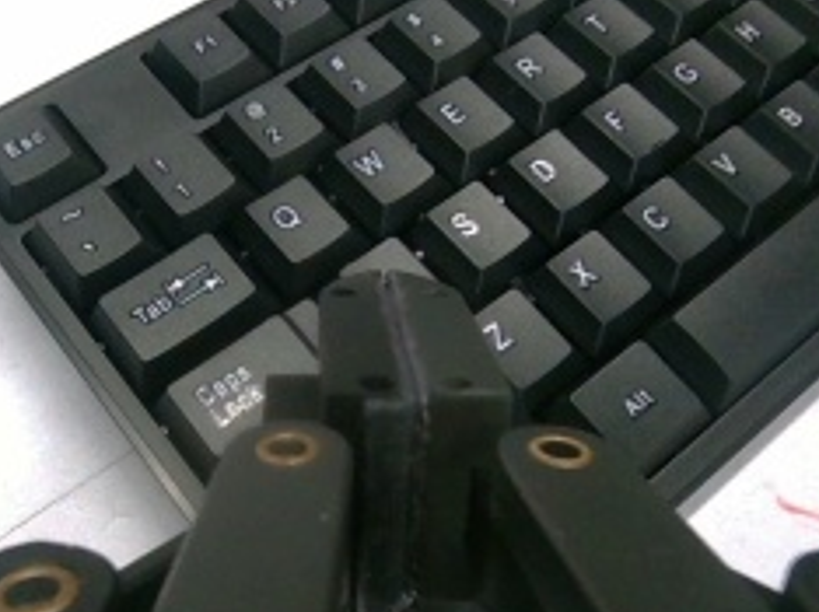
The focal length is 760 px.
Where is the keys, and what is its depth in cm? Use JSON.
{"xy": [565, 183], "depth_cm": 13.1}
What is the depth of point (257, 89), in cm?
13.9
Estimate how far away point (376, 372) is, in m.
0.076
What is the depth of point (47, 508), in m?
0.127
